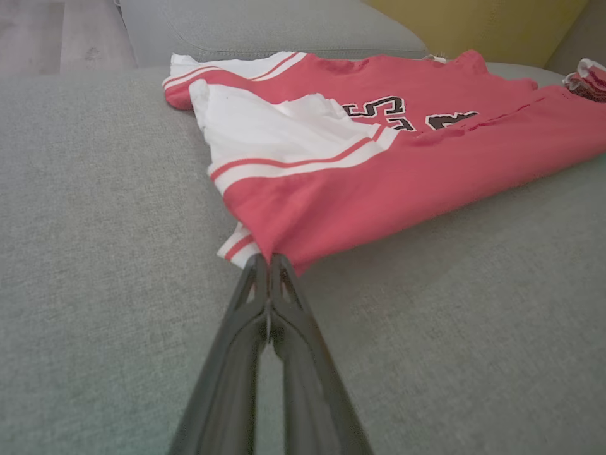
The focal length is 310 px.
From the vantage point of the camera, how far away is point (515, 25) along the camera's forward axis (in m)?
0.660

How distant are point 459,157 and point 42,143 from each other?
27.8cm

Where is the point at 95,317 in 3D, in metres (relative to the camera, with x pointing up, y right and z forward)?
(-0.038, -0.088, 0.119)

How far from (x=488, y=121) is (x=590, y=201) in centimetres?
10.1

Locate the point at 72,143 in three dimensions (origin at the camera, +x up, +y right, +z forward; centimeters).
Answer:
(5.7, -15.4, 18.9)

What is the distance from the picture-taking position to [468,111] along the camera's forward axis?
1.014ft

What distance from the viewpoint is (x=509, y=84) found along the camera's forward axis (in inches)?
14.95

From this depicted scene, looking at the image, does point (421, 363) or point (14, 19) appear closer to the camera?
point (421, 363)

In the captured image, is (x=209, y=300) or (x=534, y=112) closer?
(x=209, y=300)

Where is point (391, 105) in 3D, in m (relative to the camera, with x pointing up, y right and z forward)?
(0.110, 0.078, 0.291)

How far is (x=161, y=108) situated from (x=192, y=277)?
0.541 feet

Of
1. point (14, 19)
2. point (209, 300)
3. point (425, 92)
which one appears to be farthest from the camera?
point (14, 19)

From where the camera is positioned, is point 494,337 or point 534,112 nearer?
point 494,337

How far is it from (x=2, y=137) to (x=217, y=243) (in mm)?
177

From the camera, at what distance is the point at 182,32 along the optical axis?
500 millimetres

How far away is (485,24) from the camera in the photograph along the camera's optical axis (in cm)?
65.9

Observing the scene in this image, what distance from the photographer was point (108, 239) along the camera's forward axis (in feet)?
0.476

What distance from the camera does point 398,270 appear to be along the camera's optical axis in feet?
0.563

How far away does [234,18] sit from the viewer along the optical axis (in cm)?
52.1

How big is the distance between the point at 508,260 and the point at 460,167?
6.3 centimetres

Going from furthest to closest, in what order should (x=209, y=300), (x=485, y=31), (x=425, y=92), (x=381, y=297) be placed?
(x=485, y=31), (x=425, y=92), (x=381, y=297), (x=209, y=300)

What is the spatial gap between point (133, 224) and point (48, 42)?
62.32 inches

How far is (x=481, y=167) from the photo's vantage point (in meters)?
0.214
